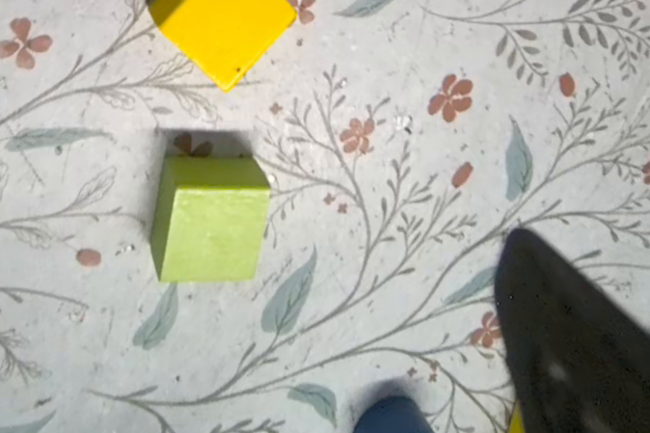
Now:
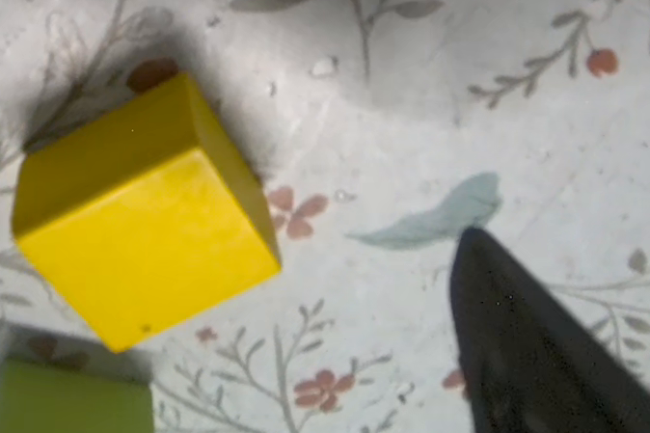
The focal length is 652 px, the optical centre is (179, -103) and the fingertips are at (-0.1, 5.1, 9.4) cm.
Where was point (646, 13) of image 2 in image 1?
out of view
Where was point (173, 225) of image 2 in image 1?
out of view
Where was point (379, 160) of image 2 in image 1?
out of view
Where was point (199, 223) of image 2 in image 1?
out of view
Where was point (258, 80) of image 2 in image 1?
out of view
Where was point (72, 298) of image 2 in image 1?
[194, 55]
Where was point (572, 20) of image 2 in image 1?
out of view
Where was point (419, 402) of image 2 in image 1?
[420, 131]
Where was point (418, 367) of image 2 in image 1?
[408, 102]
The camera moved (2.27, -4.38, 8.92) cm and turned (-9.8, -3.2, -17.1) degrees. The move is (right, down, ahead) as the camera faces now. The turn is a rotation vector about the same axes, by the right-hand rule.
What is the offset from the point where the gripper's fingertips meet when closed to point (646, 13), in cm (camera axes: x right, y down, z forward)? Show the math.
Same point in image 1: out of view, so can't triangulate
Depth ≈ 10.6 cm
Right of the camera = (x - centre x) * depth / focal length = (646 - 179) * 10.6 / 652 = 7.6 cm
Down from the camera = (y - centre y) * depth / focal length = (13 - (-103)) * 10.6 / 652 = 1.9 cm
Offset = (right, down, depth) - fingertips = (7.6, 1.9, 10.6) - (-0.1, 5.1, 9.4) = (7.7, -3.2, 1.2) cm
Between the fingers? no
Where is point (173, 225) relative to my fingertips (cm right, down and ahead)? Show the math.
Same point in image 1: out of view, so can't triangulate
Depth ≈ 9.3 cm
Right of the camera ≈ -0.1 cm
Down from the camera ≈ 4.4 cm
Offset = (right, down, depth) - fingertips = (-0.1, 4.4, 9.3) - (-0.1, 5.1, 9.4) = (0.0, -0.7, -0.1) cm
Between the fingers? yes
